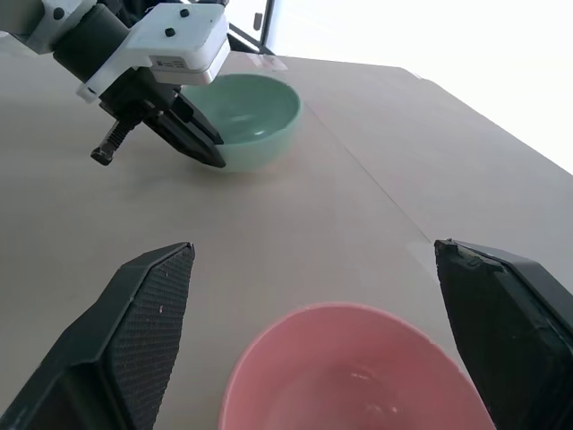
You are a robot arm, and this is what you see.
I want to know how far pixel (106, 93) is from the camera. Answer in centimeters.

24.1

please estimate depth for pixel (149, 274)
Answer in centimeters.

7.5

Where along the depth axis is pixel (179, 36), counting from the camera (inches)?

8.1

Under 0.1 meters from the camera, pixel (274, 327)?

no

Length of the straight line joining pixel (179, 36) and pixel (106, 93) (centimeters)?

7.2

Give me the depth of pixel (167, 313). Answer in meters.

0.082

